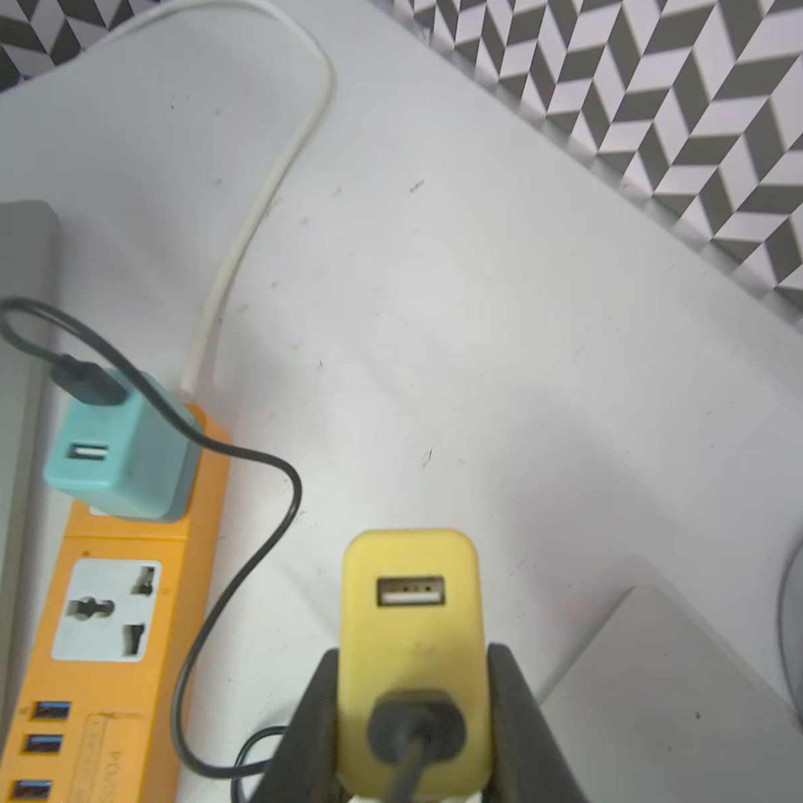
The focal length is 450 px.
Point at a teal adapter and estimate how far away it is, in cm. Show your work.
Location: (122, 461)
Edges: (63, 423), (193, 478)
Apparent size = √((193 − 63)² + (478 − 423)²) = 141 px
True size ≈ 5.0 cm
Distance = focal length × true size ÷ apparent size = 450 × 5.0 ÷ 141 = 16.0 cm
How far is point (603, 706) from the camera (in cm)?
18.4
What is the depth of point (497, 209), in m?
0.309
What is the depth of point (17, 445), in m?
0.217
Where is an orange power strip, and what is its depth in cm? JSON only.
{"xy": [90, 745], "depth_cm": 15.5}
